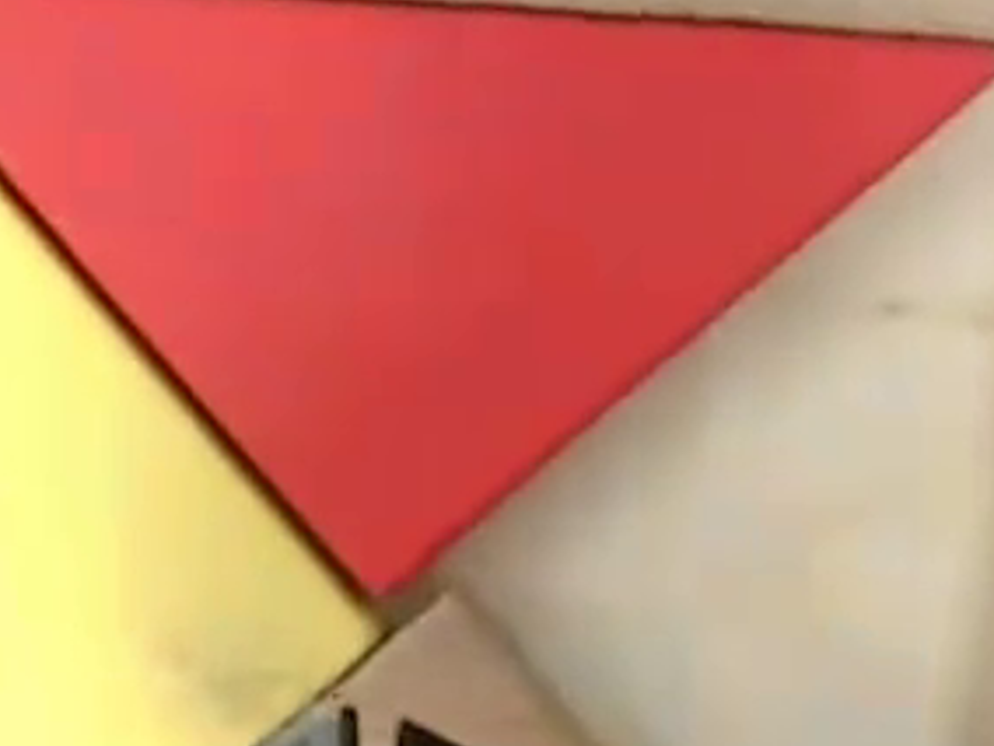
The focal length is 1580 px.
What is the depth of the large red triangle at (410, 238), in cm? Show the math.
True size ≈ 4.9 cm
Edges: (386, 593), (426, 3)
Size in the image = √((426 − 386)² + (593 − 3)²) = 591 px
Depth = focal length × true size / size in the image = 1580 × 4.9 / 591 = 13.1 cm
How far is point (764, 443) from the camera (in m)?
0.141
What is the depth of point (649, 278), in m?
0.132
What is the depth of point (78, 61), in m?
0.132
